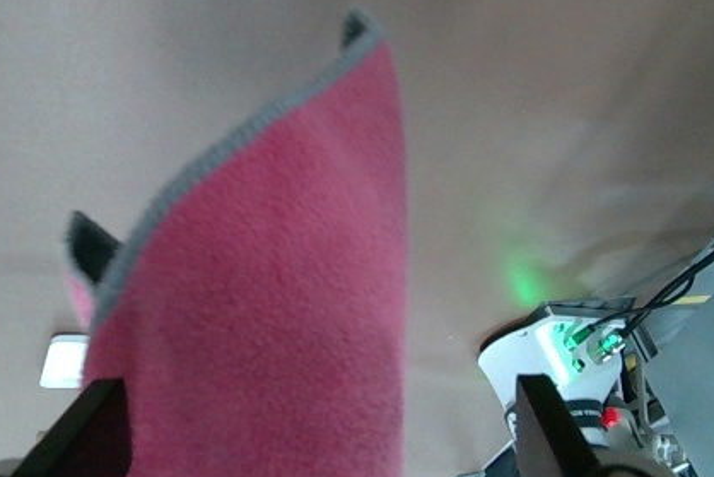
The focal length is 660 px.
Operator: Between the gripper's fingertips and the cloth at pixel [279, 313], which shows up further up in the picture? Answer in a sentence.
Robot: The cloth at pixel [279, 313] is further up in the picture.
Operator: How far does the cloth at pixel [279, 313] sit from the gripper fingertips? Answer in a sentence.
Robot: The straight-line distance between the gripper tips and the cloth at pixel [279, 313] is 0.8 in.
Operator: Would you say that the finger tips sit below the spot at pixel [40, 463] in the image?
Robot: No.
